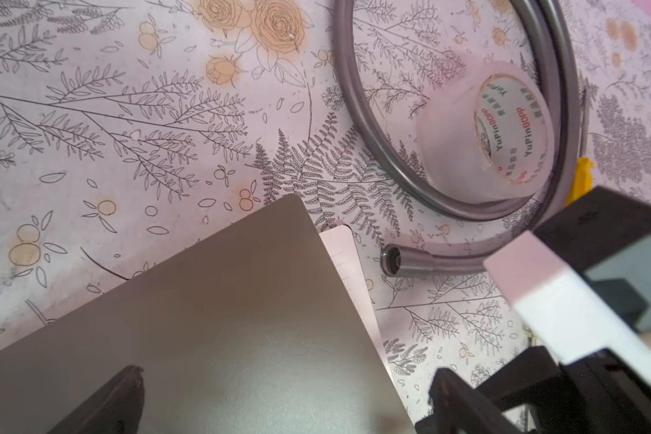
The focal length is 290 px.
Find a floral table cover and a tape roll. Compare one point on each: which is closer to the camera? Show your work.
Floral table cover: at (114, 95), depth ~ 16.9 cm
Tape roll: at (469, 166), depth ~ 21.7 cm
Comparison: 16.9 < 21.7
Answer: floral table cover
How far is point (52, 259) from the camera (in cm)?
15.3
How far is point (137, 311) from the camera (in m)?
0.16
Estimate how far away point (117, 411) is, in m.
0.08
